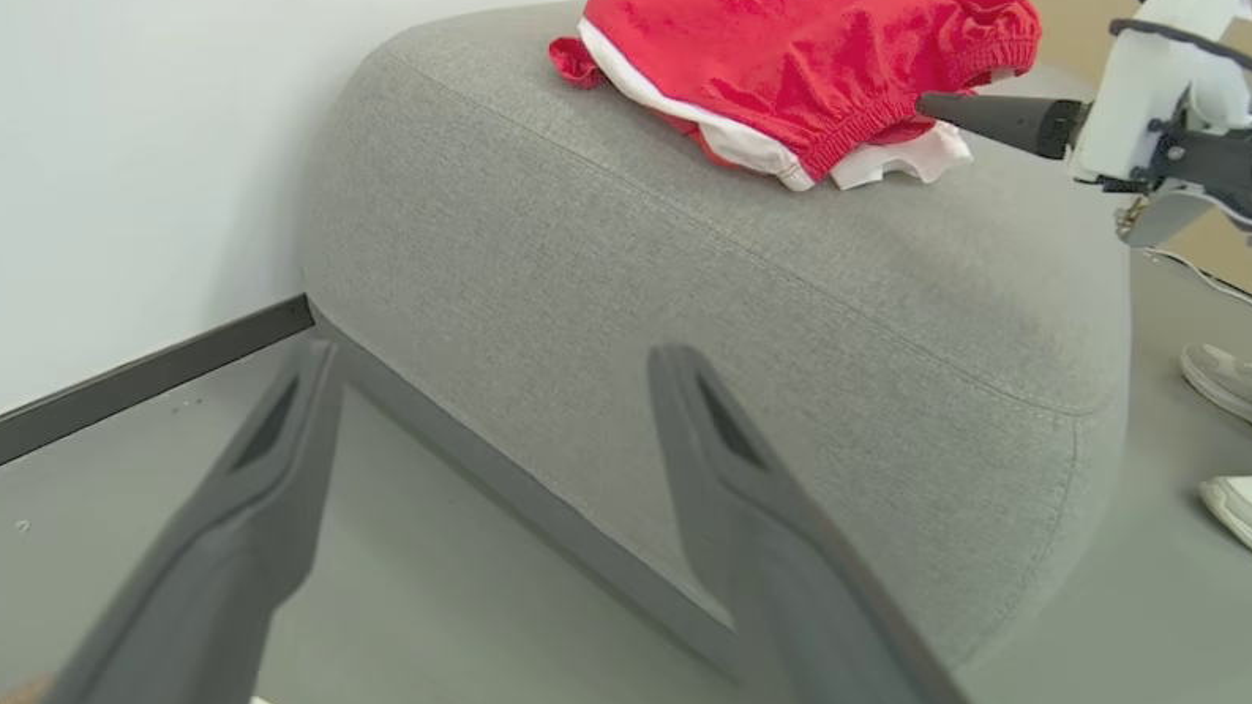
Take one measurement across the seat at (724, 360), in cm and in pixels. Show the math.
Actual size ~ 54.3 cm
Opposite edges: (300, 214), (1112, 494)
Apparent size = sqrt((1112 - 300)**2 + (494 - 214)**2) = 859 px
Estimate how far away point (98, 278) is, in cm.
55.4
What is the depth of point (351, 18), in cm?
60.0
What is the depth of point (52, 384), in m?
0.574
